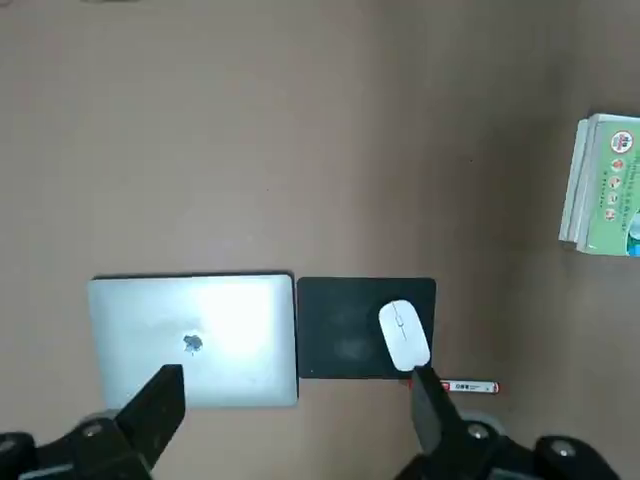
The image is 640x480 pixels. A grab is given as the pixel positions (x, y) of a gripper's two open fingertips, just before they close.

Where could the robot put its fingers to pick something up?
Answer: [[377, 339], [426, 322]]

